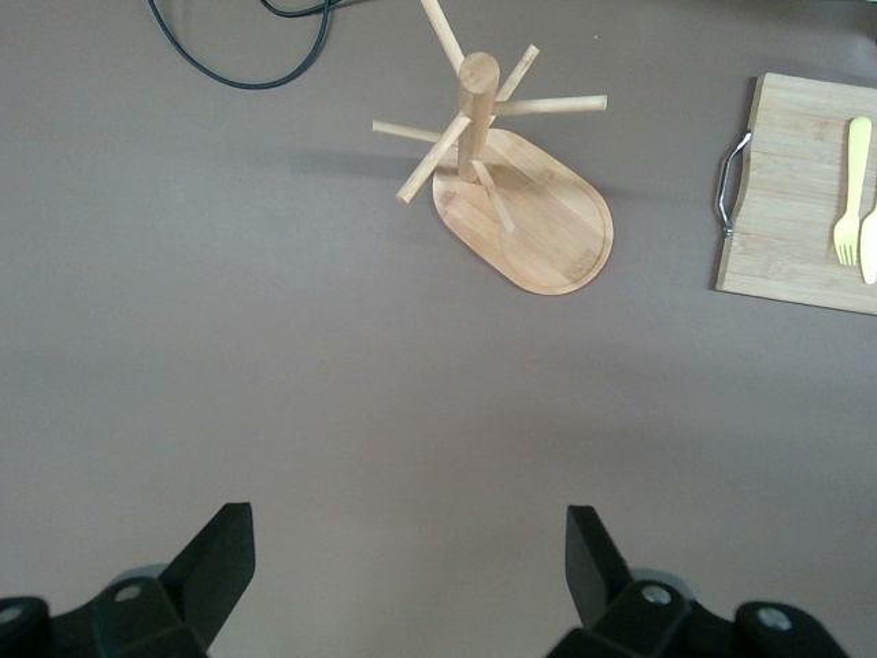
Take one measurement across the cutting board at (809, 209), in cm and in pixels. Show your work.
True span ≈ 24.0 cm
Edge pixels: (795, 302), (830, 83)
Apparent span = √((830 - 795)² + (302 - 83)²) = 222 px
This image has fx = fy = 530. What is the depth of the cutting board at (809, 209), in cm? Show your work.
Distance = focal length · true span / apparent span = 530 · 24.0 / 222 = 57.3 cm
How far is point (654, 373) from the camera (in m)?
0.620
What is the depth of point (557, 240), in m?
0.601
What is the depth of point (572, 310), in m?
0.615
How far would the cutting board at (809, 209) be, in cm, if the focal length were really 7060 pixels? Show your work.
Distance = focal length · true span / apparent span = 7060 · 24.0 / 222 = 763.2 cm
